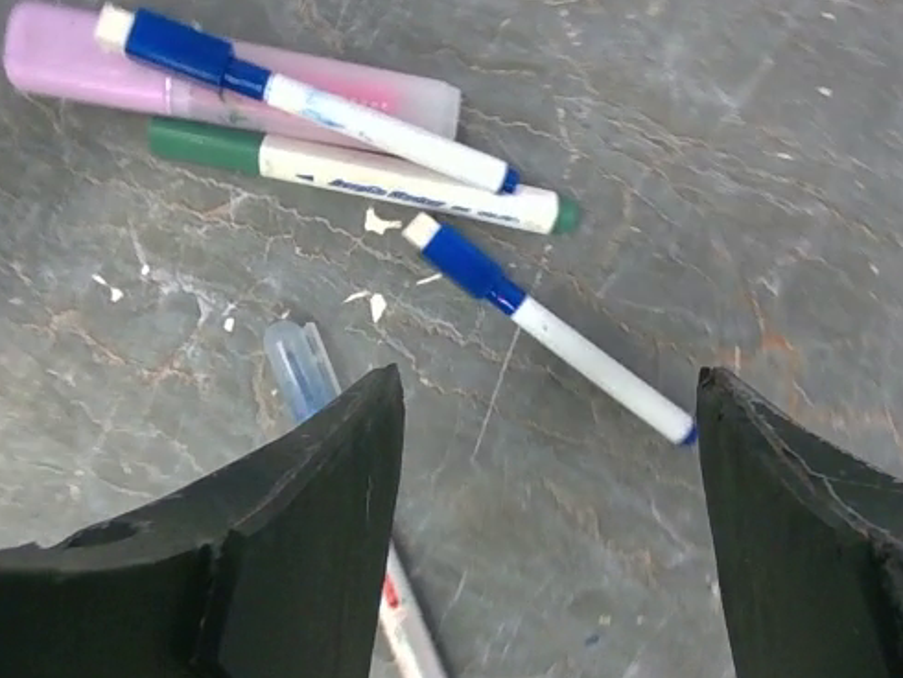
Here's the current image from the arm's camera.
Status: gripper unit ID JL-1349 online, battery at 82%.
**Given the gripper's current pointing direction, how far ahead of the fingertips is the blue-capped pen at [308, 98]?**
9.1 centimetres forward.

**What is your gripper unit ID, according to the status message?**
JL-1349

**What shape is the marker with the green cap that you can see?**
It is a long, thin cylinder.

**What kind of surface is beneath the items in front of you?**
A grey, veined, stone-like surface

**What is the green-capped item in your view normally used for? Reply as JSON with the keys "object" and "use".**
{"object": "marker", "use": "writing or drawing"}

